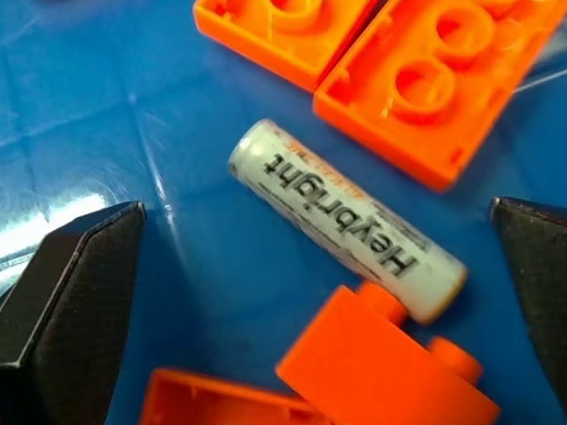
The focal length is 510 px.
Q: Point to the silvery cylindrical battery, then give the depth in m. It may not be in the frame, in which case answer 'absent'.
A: (347, 217), 0.10 m
